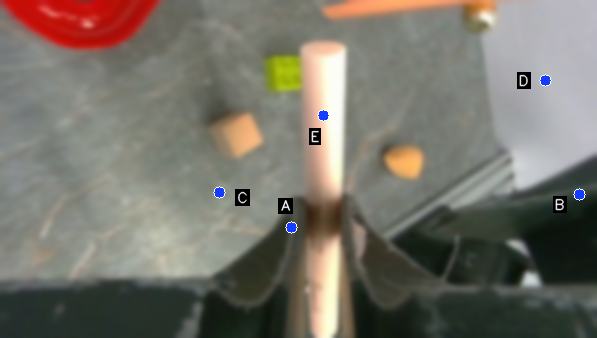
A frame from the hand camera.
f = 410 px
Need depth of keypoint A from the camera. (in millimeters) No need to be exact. 109
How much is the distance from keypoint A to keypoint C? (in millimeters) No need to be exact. 274
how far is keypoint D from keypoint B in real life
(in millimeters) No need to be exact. 537
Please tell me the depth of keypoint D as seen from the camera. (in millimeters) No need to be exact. 604
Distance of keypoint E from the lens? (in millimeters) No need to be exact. 117
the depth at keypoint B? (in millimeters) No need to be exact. 164
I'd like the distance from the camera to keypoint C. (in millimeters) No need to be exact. 374
